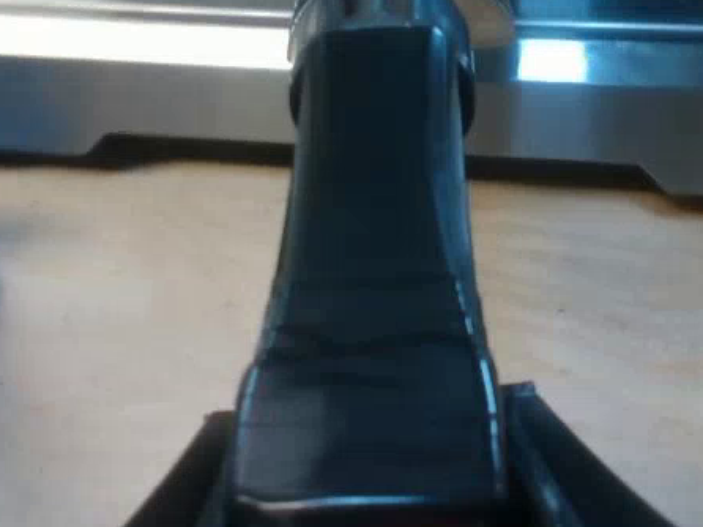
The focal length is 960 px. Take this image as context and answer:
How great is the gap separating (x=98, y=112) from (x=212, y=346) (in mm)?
76

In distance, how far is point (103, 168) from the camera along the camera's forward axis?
31.6 centimetres

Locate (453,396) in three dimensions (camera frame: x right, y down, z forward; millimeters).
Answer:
(10, 13, 91)

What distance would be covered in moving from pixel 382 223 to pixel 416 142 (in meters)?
0.015

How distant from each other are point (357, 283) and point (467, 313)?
12 mm

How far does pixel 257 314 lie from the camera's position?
0.283 meters

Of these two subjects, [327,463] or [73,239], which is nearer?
[327,463]

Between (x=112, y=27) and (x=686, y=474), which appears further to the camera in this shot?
(x=112, y=27)

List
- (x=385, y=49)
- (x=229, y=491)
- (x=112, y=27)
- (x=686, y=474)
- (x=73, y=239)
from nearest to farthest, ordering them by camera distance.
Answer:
(x=229, y=491)
(x=385, y=49)
(x=686, y=474)
(x=112, y=27)
(x=73, y=239)

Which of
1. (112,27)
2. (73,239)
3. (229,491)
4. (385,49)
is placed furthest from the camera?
(73,239)

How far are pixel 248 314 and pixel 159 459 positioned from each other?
0.048 meters

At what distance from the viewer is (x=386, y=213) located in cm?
10.9

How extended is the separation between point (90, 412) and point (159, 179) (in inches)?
3.17

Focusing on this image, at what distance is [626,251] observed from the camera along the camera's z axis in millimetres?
282

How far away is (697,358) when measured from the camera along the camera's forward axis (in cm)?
26.4

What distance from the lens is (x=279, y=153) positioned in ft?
1.022

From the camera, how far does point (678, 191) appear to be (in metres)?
0.271

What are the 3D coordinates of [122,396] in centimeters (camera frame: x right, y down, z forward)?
(-6.5, 3.8, 27.3)

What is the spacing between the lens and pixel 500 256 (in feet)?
0.937

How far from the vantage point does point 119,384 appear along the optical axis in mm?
275

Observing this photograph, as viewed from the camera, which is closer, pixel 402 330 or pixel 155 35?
pixel 402 330

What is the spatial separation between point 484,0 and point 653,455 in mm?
124

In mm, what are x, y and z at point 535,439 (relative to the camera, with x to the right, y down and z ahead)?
(18, 17, 93)
